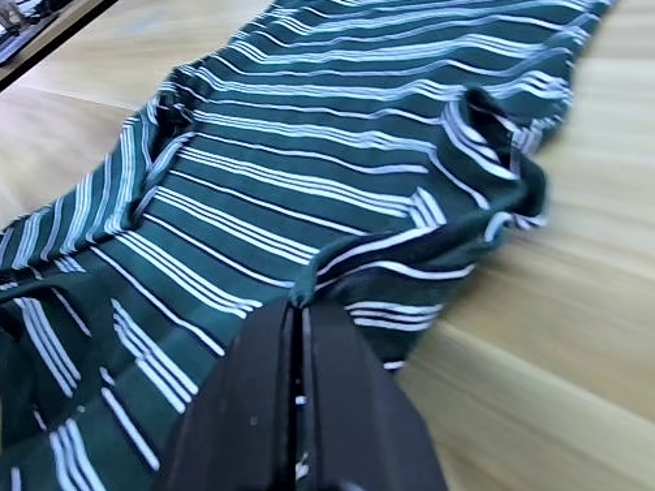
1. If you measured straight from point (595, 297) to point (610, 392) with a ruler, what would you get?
28 mm
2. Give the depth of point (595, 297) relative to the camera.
120 mm
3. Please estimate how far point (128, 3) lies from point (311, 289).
938 mm
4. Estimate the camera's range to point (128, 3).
795 mm
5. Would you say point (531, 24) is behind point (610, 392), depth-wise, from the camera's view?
Yes
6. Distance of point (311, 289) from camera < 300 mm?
Yes
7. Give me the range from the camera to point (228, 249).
195 mm
